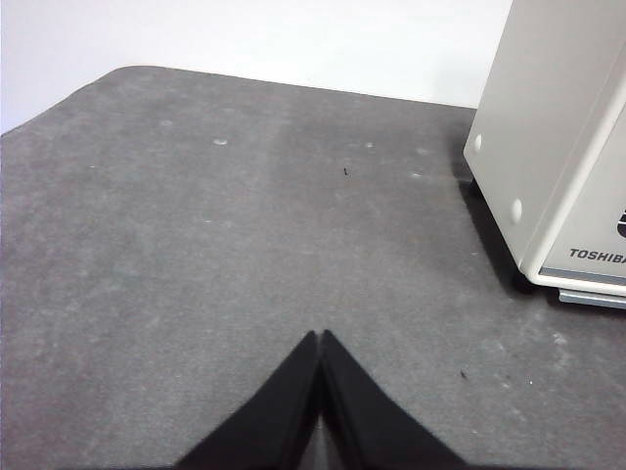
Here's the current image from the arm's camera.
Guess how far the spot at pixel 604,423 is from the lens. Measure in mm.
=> 252mm
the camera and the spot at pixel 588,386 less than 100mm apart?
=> no
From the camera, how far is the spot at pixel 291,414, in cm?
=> 8.2cm
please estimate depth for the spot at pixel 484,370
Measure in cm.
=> 27.4cm
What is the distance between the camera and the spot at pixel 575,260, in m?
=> 0.298m
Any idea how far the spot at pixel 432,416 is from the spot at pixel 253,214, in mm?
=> 220mm
